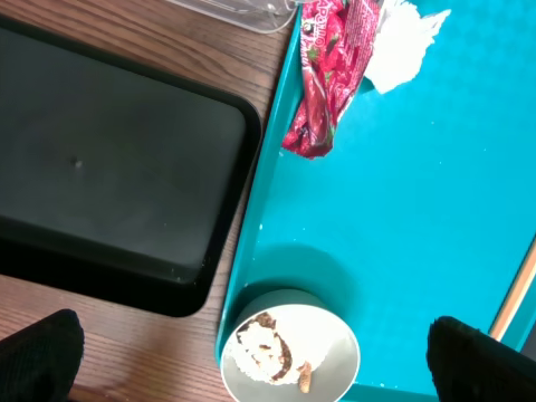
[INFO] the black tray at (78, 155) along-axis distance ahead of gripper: 0.211 meters.
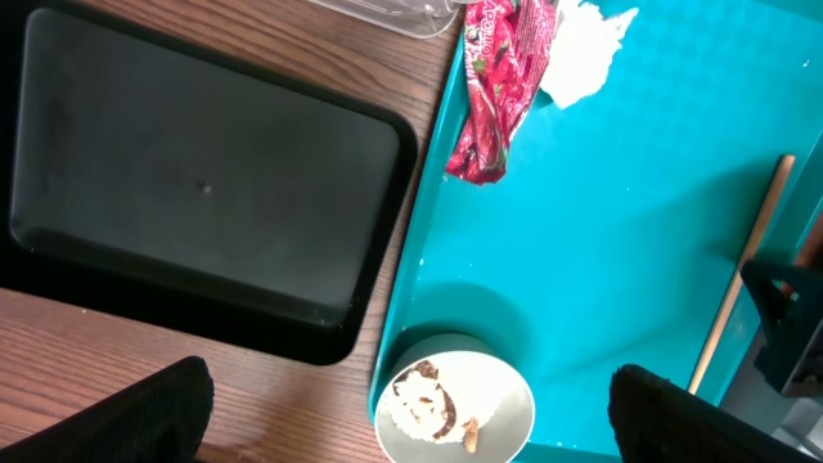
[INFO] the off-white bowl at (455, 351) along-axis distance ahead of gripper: 0.168 meters.
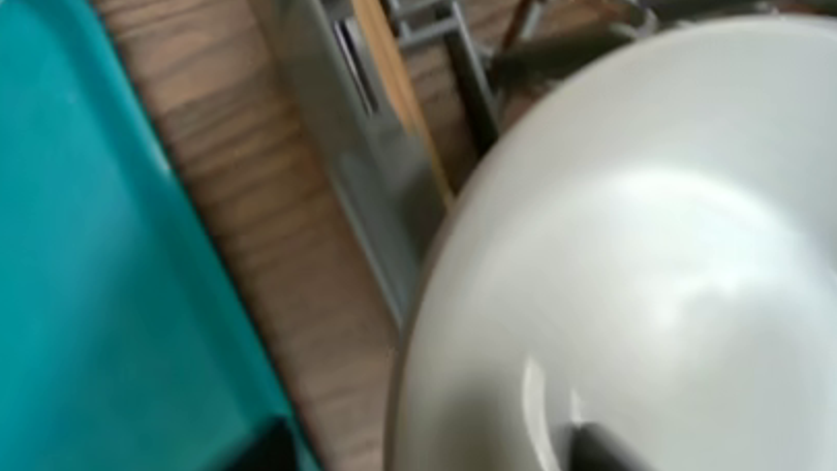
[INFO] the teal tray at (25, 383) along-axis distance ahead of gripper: 0.092 meters.
